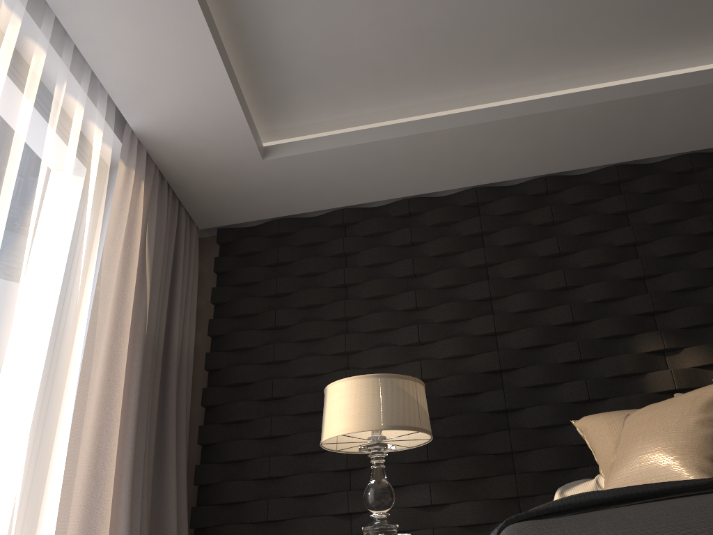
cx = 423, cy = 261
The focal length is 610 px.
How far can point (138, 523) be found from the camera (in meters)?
2.53

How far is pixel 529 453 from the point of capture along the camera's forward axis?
2883 mm

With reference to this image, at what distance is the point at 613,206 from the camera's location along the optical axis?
11.0ft

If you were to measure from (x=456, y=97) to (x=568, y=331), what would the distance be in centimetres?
133

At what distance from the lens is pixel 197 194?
344cm

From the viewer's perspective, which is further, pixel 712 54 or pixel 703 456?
pixel 712 54

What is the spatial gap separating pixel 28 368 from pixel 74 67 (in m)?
1.24

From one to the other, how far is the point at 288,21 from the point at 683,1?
1.74 metres

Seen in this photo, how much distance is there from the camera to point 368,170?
11.0 ft

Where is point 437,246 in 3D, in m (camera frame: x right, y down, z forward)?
(0.08, -0.08, 3.44)

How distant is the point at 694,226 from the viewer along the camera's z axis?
3236mm

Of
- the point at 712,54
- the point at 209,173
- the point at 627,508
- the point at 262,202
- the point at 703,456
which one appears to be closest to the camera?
the point at 627,508

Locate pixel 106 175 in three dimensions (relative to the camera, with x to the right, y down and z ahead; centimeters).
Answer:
(-140, -38, 271)

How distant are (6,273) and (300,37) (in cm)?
151

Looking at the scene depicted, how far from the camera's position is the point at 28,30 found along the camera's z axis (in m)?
2.21

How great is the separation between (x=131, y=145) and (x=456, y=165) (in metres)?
1.65

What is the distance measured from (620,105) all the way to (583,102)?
0.19 m

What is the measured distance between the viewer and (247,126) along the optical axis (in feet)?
9.73

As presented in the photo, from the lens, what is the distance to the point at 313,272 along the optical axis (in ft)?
11.5

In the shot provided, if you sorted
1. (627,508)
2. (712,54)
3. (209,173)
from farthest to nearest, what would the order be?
(209,173) → (712,54) → (627,508)

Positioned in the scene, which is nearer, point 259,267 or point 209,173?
point 209,173

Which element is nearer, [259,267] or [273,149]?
[273,149]

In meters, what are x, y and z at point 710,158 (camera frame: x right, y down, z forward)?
(1.59, -0.57, 3.40)
